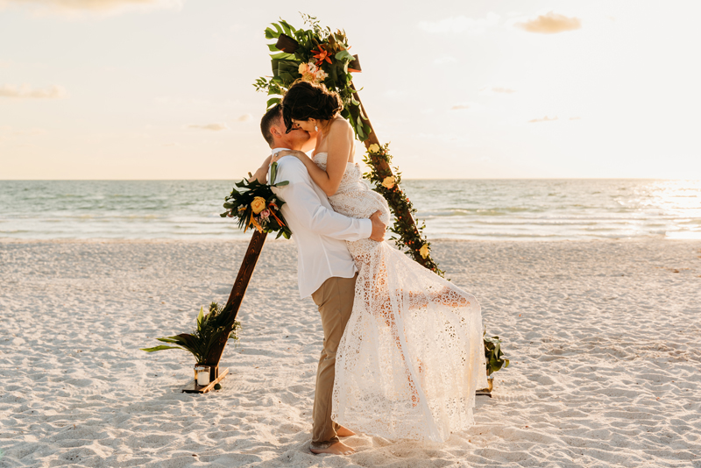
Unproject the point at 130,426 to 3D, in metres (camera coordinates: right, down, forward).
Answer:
(-1.50, 1.31, 3.43)

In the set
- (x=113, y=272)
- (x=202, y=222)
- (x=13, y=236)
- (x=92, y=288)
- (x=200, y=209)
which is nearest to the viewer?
(x=92, y=288)

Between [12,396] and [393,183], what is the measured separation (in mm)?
3376

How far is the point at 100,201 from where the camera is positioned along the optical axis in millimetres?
35719

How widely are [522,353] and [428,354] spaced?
2.68 meters

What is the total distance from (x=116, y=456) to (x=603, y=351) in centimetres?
444

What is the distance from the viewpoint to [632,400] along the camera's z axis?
3.80m

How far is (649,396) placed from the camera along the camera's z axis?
12.7 ft

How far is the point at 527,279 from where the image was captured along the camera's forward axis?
9.35 meters

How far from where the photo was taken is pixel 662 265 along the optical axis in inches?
419

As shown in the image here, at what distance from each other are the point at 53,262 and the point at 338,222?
33.8ft

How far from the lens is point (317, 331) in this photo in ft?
19.5

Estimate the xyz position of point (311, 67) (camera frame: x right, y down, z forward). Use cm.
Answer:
(-24, -101, 305)

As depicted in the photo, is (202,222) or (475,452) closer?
(475,452)

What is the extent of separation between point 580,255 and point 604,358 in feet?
25.8

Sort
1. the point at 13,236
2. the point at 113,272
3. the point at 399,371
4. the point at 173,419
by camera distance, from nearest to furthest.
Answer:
the point at 399,371, the point at 173,419, the point at 113,272, the point at 13,236

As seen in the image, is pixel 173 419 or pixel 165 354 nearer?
pixel 173 419

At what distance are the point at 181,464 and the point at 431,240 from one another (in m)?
13.1

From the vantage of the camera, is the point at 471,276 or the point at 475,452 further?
the point at 471,276

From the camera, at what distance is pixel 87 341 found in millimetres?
5473

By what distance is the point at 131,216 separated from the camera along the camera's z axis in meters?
25.5

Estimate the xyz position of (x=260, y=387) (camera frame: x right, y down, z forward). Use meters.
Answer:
(-0.75, 1.29, 4.21)

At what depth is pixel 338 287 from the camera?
273 cm
